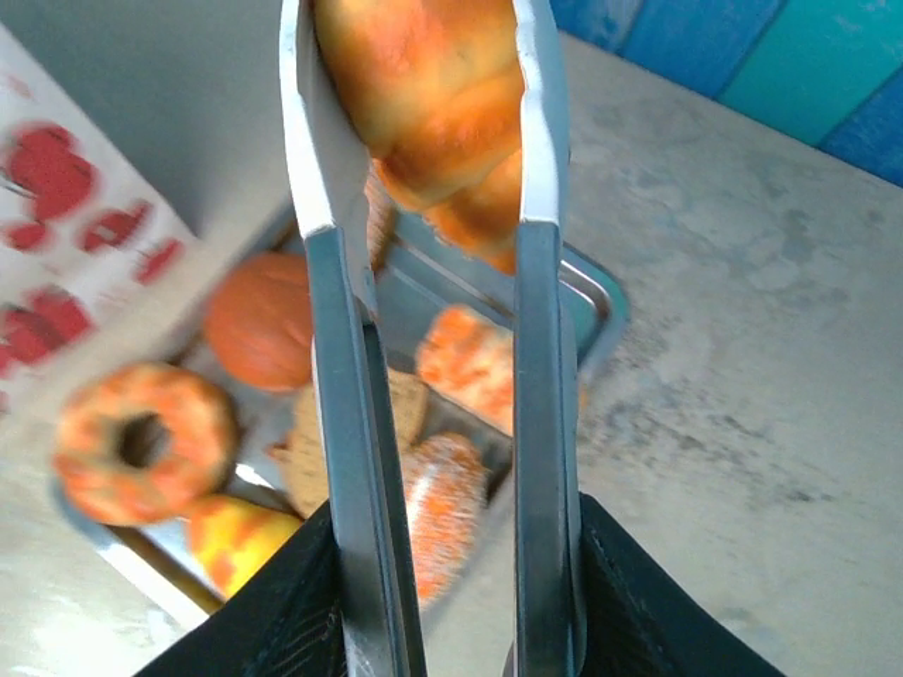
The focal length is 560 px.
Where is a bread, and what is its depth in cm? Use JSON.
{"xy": [258, 323], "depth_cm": 35.1}
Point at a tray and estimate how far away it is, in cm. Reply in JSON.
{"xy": [428, 275], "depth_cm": 41.4}
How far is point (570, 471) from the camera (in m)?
0.08
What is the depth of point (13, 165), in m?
0.27
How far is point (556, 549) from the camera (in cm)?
7.7
